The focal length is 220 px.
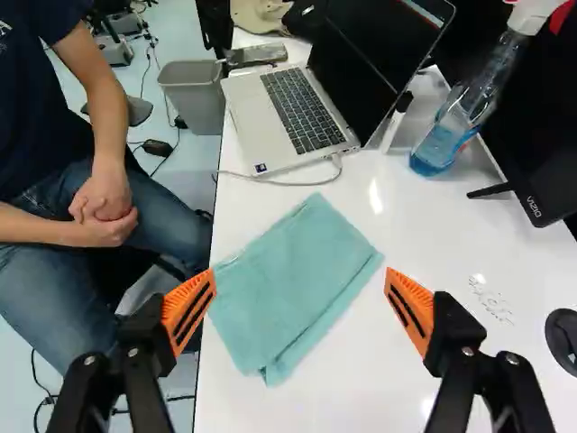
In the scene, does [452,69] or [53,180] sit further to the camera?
[53,180]

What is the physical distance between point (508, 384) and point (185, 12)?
3.778 metres

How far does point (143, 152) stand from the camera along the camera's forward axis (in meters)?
1.485

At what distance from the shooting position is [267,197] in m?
0.381

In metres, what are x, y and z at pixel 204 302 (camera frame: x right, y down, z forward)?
(-0.072, 0.060, 0.166)

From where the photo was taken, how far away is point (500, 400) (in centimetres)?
9.7

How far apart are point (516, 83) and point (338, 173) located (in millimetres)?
296

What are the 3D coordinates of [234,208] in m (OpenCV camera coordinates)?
(-0.107, -0.027, 0.369)

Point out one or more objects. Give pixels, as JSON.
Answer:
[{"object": "thin pale cable", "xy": [279, 183]}]

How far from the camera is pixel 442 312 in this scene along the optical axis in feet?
0.376

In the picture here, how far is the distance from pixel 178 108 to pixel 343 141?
1.383 m

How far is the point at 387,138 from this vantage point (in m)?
0.397

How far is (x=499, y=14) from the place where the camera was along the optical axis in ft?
1.038

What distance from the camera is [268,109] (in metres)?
0.468

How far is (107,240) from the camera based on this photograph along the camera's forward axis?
0.504 metres

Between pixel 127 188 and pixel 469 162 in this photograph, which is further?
pixel 127 188

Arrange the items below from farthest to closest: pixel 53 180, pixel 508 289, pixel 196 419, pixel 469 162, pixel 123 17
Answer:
1. pixel 123 17
2. pixel 53 180
3. pixel 469 162
4. pixel 508 289
5. pixel 196 419

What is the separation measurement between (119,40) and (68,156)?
7.294 ft
